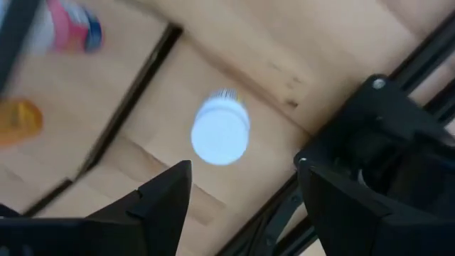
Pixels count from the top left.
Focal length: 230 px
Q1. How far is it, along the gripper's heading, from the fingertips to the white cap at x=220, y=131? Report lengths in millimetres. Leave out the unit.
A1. 66

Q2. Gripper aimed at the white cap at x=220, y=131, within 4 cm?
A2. yes

